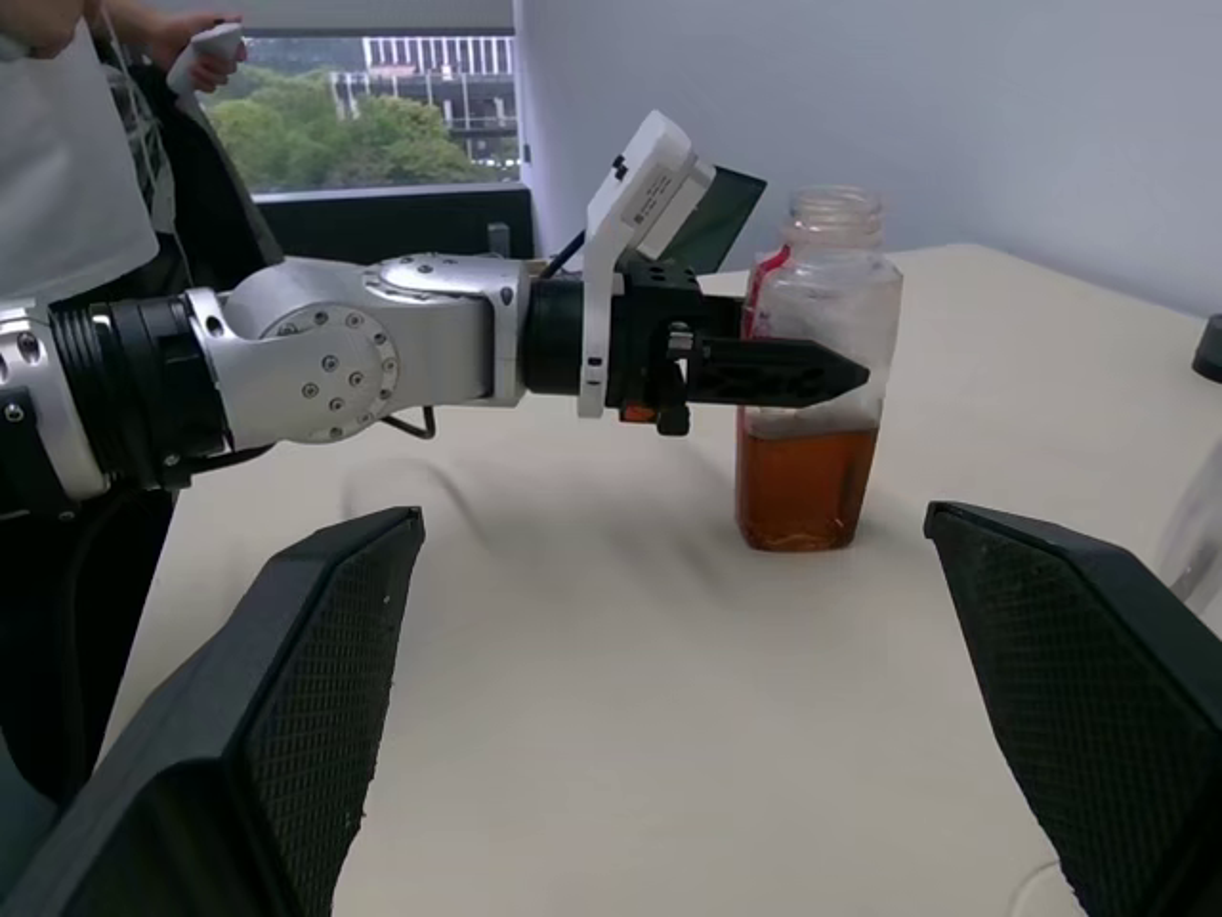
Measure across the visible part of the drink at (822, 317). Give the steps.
Actual span ≈ 16.6 cm
Opposite edges: (801, 550), (834, 189)
Apparent span = sqrt((834 - 801)^2 + (550 - 189)^2) = 363 px
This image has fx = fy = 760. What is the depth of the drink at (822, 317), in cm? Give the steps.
Depth = focal length * actual span / apparent span = 760 * 16.6 / 363 = 34.8 cm
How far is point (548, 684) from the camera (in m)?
0.30
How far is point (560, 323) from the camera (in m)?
0.31
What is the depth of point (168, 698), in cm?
6.2
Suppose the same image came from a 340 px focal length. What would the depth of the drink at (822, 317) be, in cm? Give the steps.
Depth = focal length * actual span / apparent span = 340 * 16.6 / 363 = 15.5 cm
